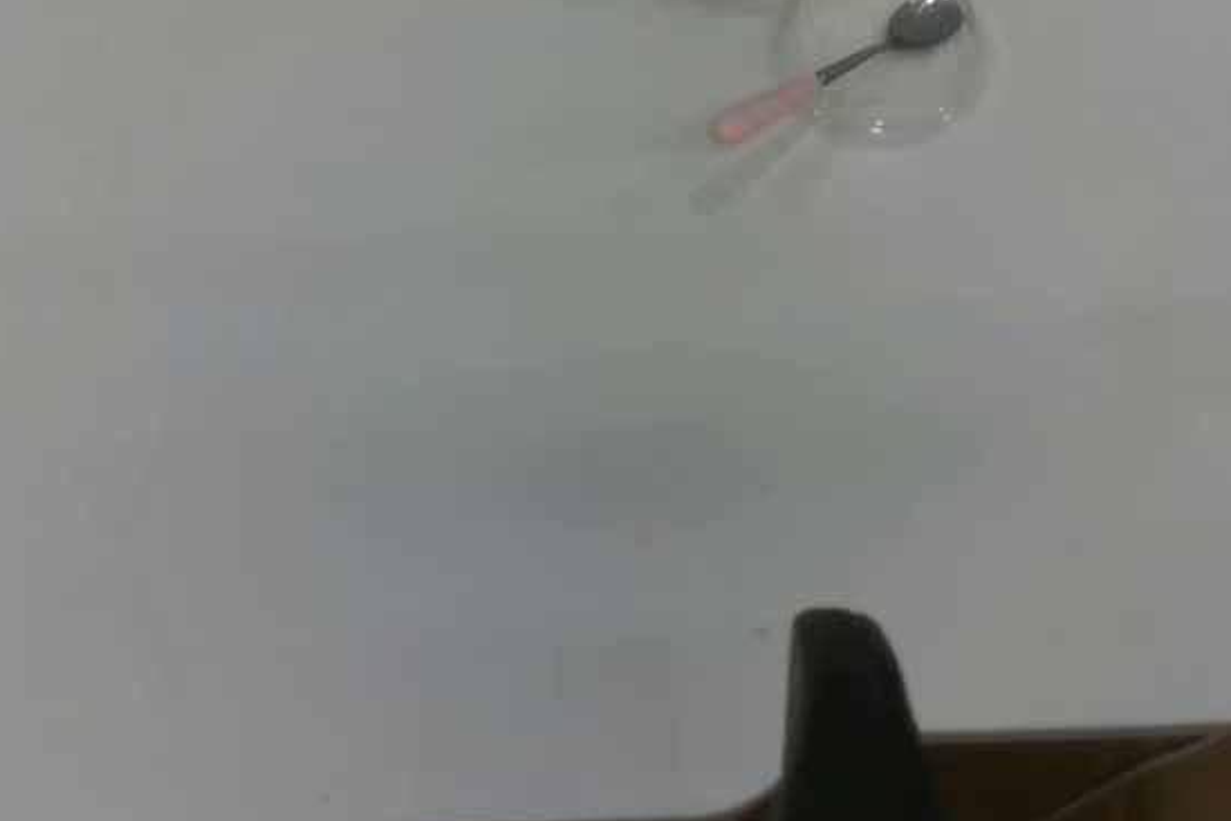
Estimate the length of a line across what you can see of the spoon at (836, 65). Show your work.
True span ≈ 12.1 cm
Endpoints: (711, 128), (957, 5)
Span in the image = √((957 - 711)² + (128 - 5)²) = 275 px
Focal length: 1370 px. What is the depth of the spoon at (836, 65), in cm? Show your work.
Depth = focal length · true span / span in the image = 1370 · 12.1 / 275 = 60.3 cm
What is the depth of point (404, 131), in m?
0.565
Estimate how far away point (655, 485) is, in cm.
49.6
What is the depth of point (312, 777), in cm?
45.3
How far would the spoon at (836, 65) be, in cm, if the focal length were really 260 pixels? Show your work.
Depth = focal length · true span / span in the image = 260 · 12.1 / 275 = 11.4 cm
